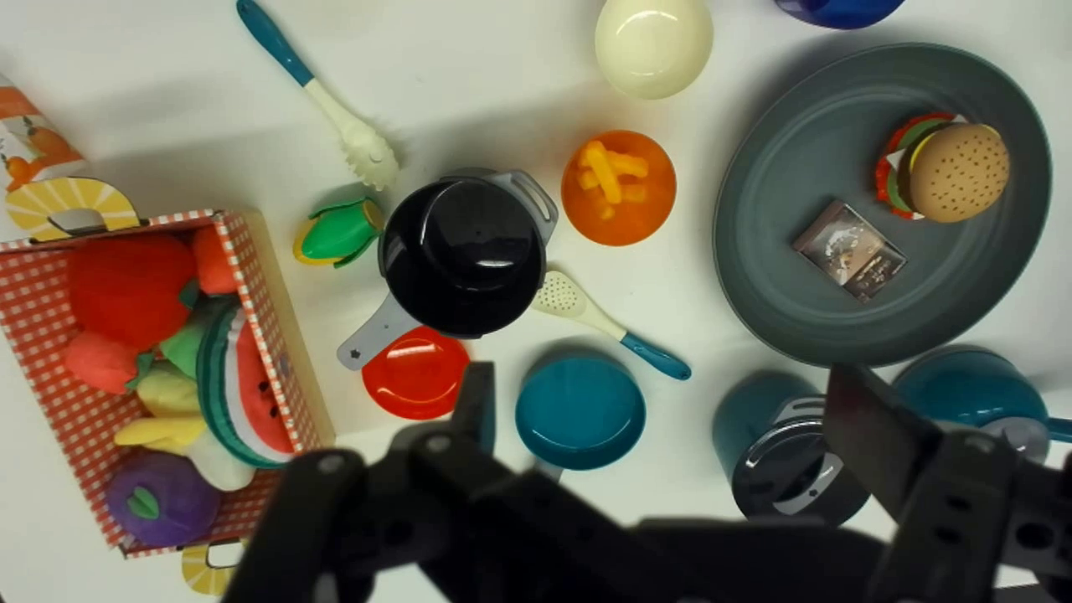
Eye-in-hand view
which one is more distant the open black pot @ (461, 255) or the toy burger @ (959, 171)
Probably the open black pot.
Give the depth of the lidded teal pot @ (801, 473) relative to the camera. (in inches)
The depth is 19.1 in.
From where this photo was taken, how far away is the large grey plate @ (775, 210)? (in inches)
19.4 in or so.
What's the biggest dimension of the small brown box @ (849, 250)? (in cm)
Roughly 7.9 cm.
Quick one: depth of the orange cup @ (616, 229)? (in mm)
Close to 423 mm.
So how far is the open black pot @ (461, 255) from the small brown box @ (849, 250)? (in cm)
They're about 30.9 cm apart.
